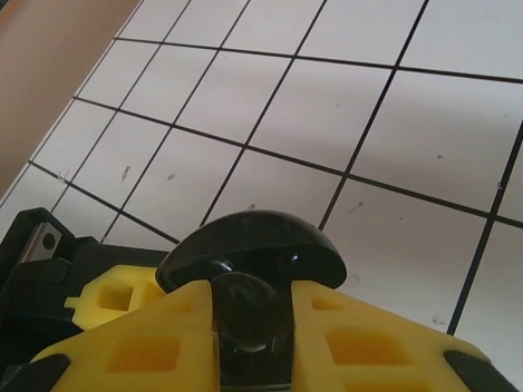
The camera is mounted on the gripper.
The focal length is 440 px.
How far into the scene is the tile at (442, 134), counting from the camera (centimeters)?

30.6 cm

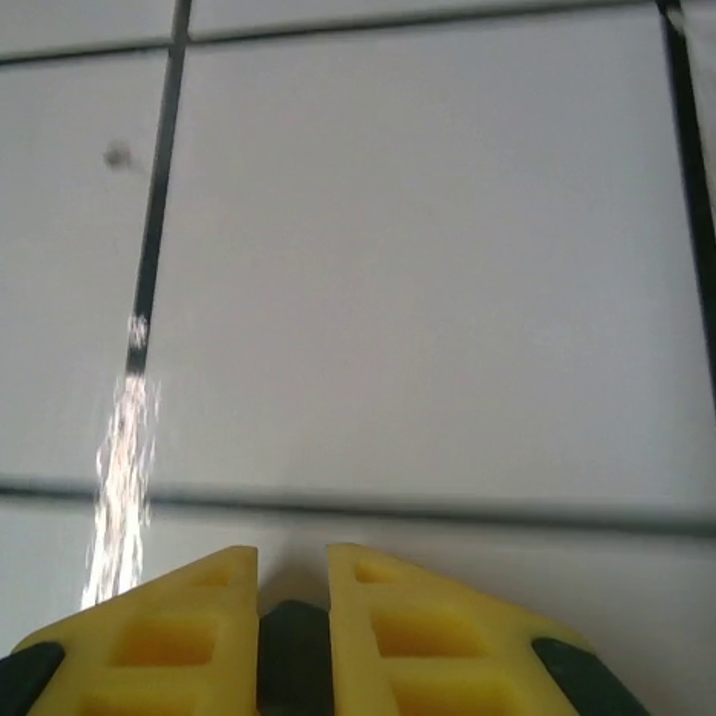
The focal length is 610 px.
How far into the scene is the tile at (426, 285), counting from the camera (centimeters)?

10.9 cm

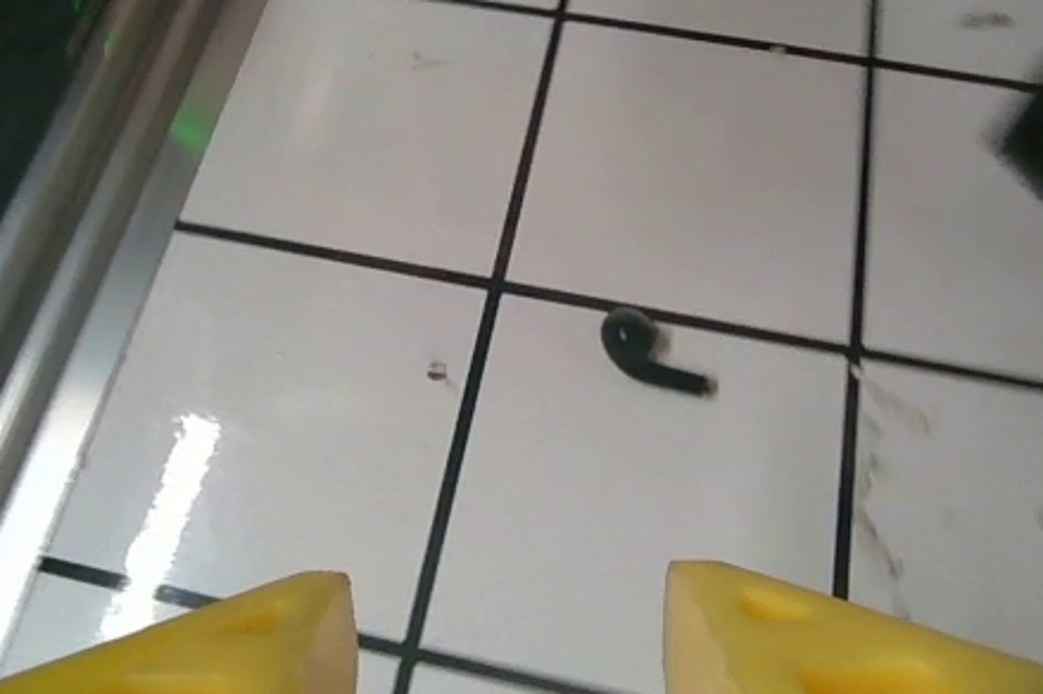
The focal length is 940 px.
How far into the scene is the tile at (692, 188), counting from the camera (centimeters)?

27.9 cm

